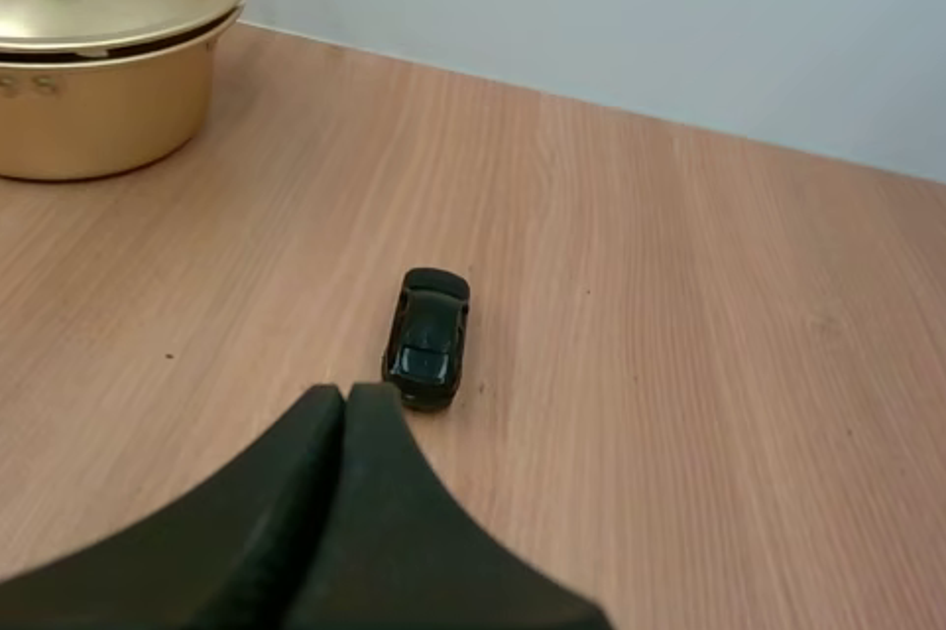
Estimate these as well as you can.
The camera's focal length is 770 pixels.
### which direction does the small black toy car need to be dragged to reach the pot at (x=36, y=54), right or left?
left

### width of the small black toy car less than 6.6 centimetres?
yes

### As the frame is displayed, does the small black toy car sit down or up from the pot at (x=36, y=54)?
down

